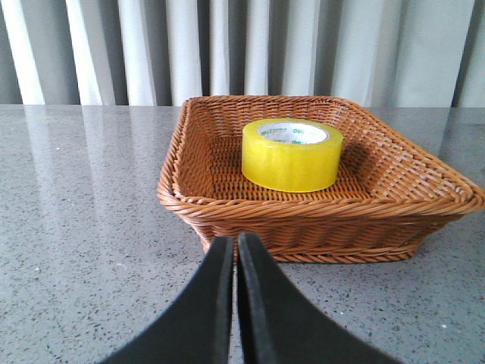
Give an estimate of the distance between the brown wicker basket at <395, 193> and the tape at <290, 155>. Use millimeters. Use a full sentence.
In the real scene, the brown wicker basket at <395, 193> and the tape at <290, 155> are separated by 107 millimeters, point to point.

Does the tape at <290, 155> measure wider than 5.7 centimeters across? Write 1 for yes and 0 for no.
1

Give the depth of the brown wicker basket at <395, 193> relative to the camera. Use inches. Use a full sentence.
Measured from the camera, the brown wicker basket at <395, 193> is 14.2 inches away.

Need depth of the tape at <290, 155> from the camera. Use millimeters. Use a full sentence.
In this image, the depth of the tape at <290, 155> is roughly 374 millimeters.

